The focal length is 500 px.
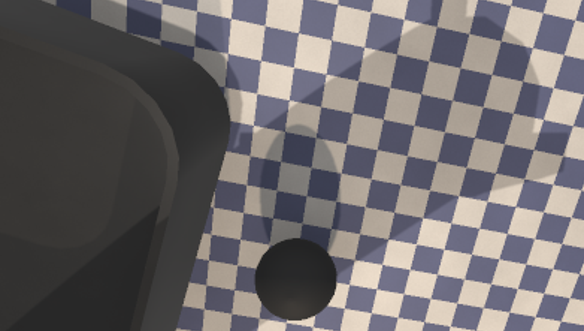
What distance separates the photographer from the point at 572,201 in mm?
233

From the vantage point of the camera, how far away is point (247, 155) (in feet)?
0.83

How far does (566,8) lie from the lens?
0.699 ft

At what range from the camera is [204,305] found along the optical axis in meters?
0.28

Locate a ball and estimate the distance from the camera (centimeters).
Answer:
(296, 278), 22.5 centimeters

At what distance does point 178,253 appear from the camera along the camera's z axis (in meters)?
0.23
